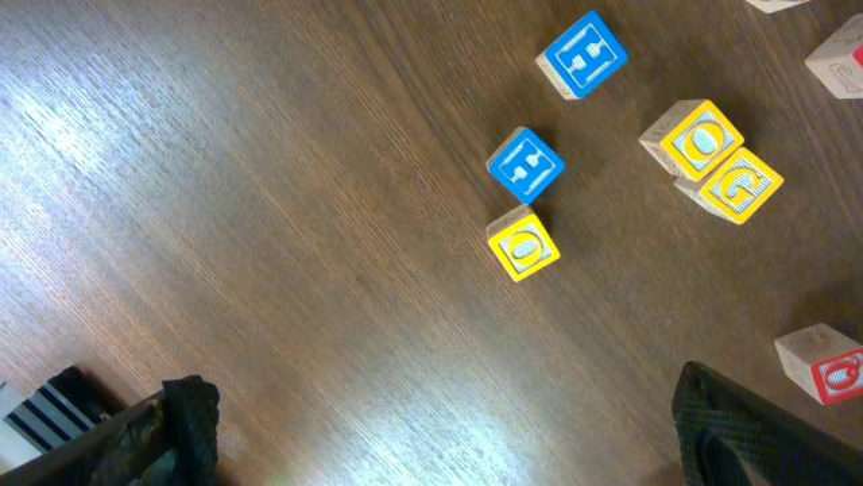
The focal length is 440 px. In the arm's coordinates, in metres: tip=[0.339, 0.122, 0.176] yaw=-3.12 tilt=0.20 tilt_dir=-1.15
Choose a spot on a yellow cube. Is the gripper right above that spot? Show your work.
Yellow cube: at (525, 246)
Spot straight below the gripper: (455, 218)
Error right in the image: about 0.041 m
Error up in the image: about -0.008 m
Image right, in the arm's axes = (cos(yaw), sin(yaw)) = (cos(-3.12), sin(-3.12)) = (-1.000, -0.022)
Image up, in the arm's axes = (-sin(yaw), cos(yaw)) = (0.022, -1.000)
Move = error right * image right + error up * image up = 0.041 * (-1.000, -0.022) + (-0.008) * (0.022, -1.000) = (-0.041, 0.007) m
Target = tip + move = (0.339, 0.122) + (-0.041, 0.007) = (0.298, 0.129) m
Length of the move = sqrt((-0.041)^2 + 0.007^2) = 0.042 m
Lined up (within 0.02 m)? 0.042 >= 0.02, so no
